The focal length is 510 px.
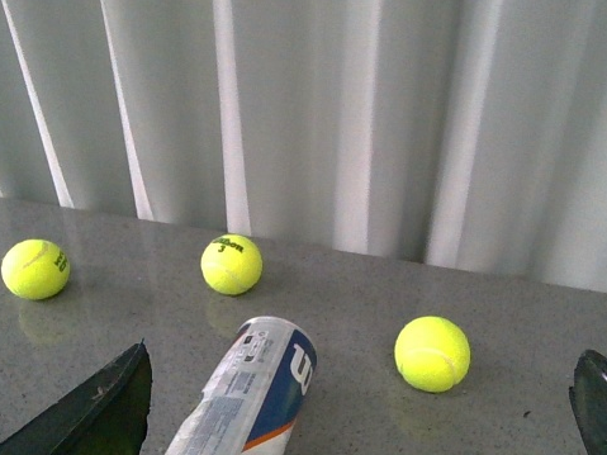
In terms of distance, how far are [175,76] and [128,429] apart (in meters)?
0.624

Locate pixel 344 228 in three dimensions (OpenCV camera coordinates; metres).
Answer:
(0.055, 0.002, 0.687)

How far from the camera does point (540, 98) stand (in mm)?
552

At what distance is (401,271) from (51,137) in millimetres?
508

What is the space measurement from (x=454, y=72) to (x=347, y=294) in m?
0.280

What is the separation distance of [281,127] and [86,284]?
306mm

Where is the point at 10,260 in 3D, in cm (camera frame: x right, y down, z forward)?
(-31.3, 3.5, 54.1)

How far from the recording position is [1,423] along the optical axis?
423 mm

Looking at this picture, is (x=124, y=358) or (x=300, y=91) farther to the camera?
(x=300, y=91)

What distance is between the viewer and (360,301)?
1.920ft

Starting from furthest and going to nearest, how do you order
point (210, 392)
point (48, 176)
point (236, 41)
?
point (48, 176) > point (236, 41) > point (210, 392)

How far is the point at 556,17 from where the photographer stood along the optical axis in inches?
20.10

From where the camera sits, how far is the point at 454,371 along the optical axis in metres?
0.429

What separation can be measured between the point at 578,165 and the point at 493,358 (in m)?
0.253

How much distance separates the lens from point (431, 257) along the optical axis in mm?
671

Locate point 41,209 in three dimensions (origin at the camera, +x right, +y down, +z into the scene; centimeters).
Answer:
(-39.7, -2.7, 76.8)

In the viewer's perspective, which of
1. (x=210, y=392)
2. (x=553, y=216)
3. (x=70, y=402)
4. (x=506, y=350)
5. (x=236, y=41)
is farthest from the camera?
(x=553, y=216)

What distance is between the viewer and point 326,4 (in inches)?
22.49

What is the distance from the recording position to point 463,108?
1.838ft

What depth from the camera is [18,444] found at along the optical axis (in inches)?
2.81

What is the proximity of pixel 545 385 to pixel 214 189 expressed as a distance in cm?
48.9

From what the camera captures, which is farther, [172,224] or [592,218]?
[172,224]
